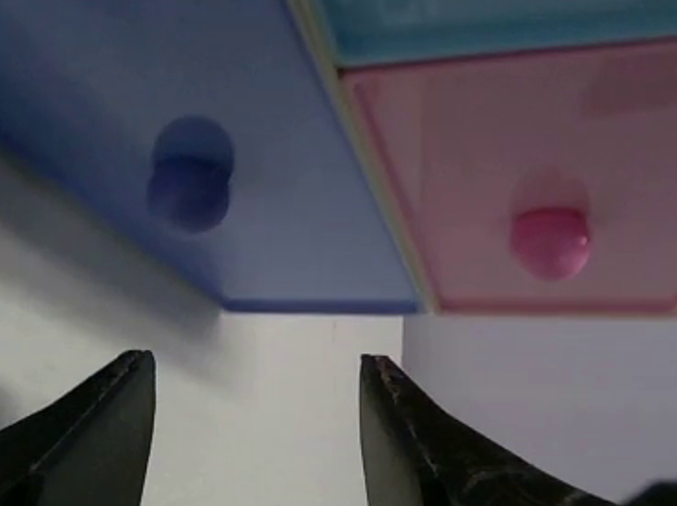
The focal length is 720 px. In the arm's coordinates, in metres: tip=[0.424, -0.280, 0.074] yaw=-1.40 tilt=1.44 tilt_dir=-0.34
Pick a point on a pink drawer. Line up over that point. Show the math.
Pink drawer: pixel (626, 160)
Going straight down, the gripper lands at: (9, 371)
Offset right in the image ~ 0.000 m
Offset up in the image ~ 0.037 m
Image right, in the arm's axes = (cos(yaw), sin(yaw)) = (cos(-1.40), sin(-1.40)) = (0.170, -0.985)
Image up, in the arm's axes = (-sin(yaw), cos(yaw)) = (0.985, 0.170)
Move = offset right * image right + offset up * image up = 0.000 * (0.170, -0.985) + 0.037 * (0.985, 0.170) = (0.036, 0.006) m
Target = tip + move = (0.424, -0.280) + (0.036, 0.006) = (0.460, -0.274) m
Length of the move = sqrt(0.036**2 + 0.006**2) = 0.036 m
Lined up before moving (within 0.02 m)? 0.036 >= 0.02, so no
